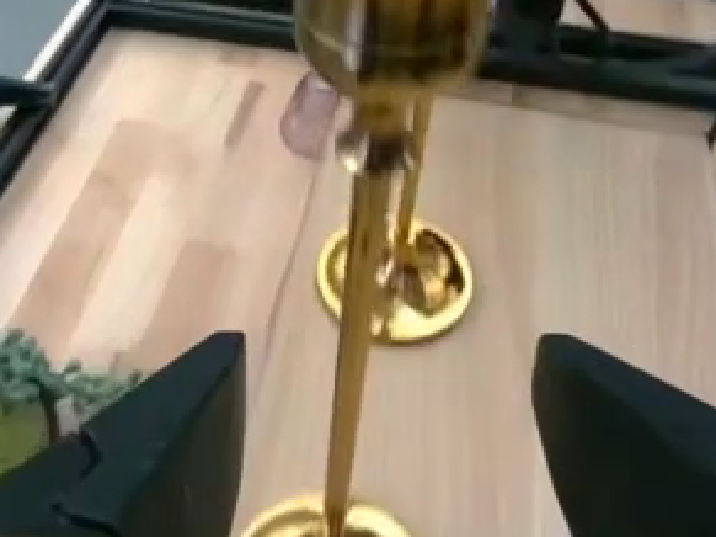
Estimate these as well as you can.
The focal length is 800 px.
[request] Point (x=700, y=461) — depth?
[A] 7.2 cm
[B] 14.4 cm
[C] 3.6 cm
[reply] [A]
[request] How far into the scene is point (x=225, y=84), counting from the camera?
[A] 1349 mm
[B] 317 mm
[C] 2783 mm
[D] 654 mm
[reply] [D]
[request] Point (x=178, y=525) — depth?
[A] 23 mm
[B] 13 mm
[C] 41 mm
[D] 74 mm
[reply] [D]
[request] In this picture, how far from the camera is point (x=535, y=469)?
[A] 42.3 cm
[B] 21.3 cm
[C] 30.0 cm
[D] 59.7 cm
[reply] [C]
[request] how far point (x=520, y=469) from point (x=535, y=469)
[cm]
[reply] 0.6 cm.
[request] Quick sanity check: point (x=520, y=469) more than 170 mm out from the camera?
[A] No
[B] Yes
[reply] [B]
